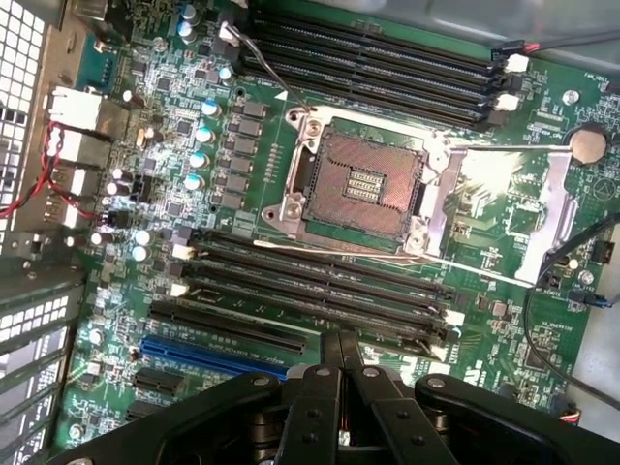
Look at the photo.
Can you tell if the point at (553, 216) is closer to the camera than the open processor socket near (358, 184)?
yes
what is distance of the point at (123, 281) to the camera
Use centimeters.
21.9 cm
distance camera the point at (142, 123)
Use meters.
0.213 m
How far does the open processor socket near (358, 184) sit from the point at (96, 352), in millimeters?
181 mm
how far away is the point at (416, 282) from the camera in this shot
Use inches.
8.3 in
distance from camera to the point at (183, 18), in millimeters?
207 mm
